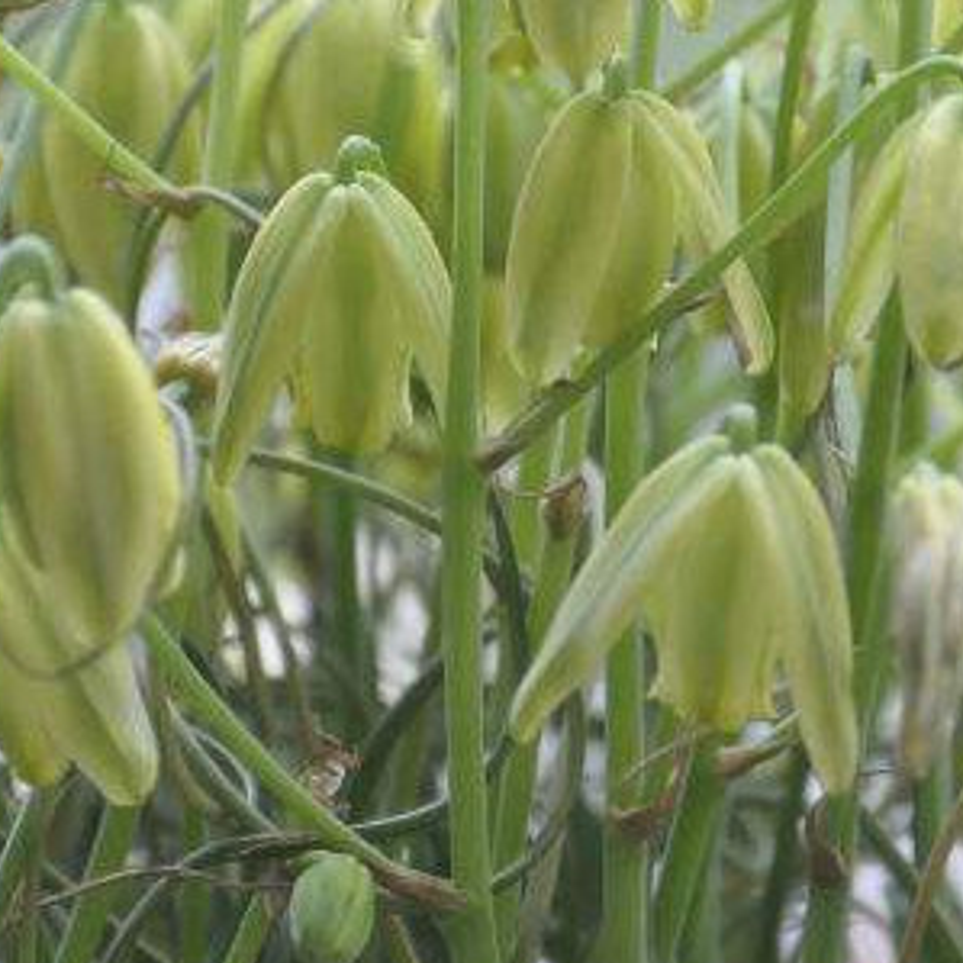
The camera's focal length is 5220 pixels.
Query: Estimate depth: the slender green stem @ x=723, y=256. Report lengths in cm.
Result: 31.7 cm
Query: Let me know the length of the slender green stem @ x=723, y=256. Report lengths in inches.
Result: 1.5 in
